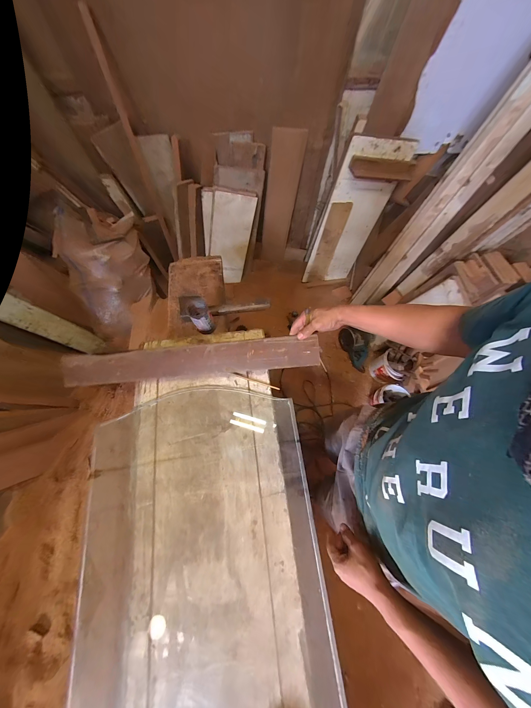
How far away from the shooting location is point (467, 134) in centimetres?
118.0

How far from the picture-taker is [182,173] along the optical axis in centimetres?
122.6

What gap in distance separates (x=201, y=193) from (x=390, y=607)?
1.618m

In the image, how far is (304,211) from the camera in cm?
158.5

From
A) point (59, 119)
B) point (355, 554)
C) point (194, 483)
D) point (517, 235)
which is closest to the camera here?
point (355, 554)

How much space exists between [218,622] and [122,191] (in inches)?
67.66

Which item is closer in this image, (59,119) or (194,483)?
(194,483)

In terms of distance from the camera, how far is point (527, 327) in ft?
0.743

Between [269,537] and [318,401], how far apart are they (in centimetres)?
94.0

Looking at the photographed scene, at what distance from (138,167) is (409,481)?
1577mm

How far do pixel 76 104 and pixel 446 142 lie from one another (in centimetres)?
171.8

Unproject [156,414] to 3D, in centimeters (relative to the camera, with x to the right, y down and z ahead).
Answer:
(-31.0, 17.1, 65.3)

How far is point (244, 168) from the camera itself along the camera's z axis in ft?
3.934

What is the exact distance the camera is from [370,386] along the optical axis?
4.945ft

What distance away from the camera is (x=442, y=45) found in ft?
2.991

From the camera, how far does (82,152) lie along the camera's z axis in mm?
1057

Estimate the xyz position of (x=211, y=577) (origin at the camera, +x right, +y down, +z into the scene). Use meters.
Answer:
(-0.124, 0.515, 0.531)

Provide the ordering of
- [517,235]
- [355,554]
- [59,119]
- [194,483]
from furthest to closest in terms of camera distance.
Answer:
1. [517,235]
2. [59,119]
3. [194,483]
4. [355,554]

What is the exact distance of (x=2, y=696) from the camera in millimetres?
585

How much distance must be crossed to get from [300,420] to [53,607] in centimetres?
114.1

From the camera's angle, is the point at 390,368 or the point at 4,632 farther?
the point at 390,368

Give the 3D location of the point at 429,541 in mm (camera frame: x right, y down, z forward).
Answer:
(169, 194, 237)

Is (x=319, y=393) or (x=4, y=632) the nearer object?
(x=4, y=632)
